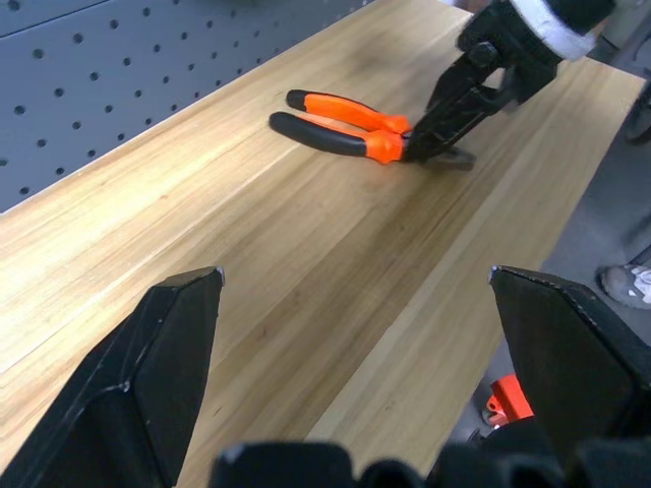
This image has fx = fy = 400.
the spot at pixel (353,352) camera range: 22.9 cm.
the spot at pixel (315,245) depth estimate: 26.7 cm.
the spot at pixel (479,45) distance from viewpoint: 23.5 cm.
the spot at pixel (248,364) or the spot at pixel (326,225) farther away: The spot at pixel (326,225).
the spot at pixel (282,308) distance from lens: 24.0 cm.
the spot at pixel (342,128) z-depth: 33.2 cm.
